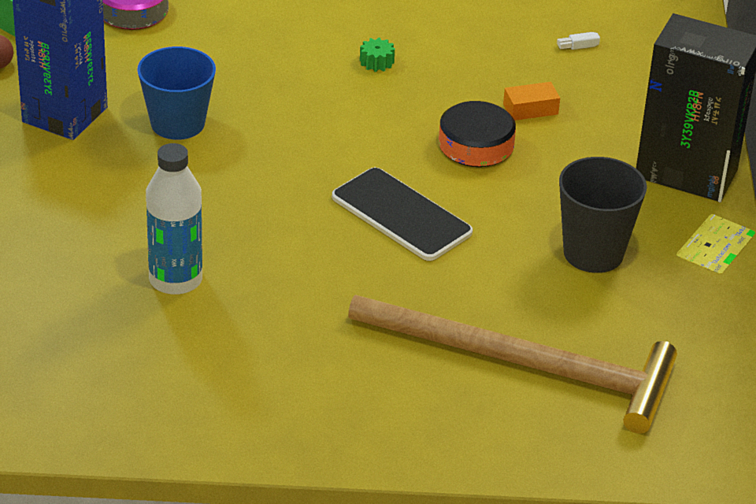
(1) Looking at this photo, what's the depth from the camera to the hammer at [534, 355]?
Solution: 7.2 feet
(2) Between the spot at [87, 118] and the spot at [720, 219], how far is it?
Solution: 2.3 feet
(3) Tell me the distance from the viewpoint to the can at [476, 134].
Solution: 8.0 feet
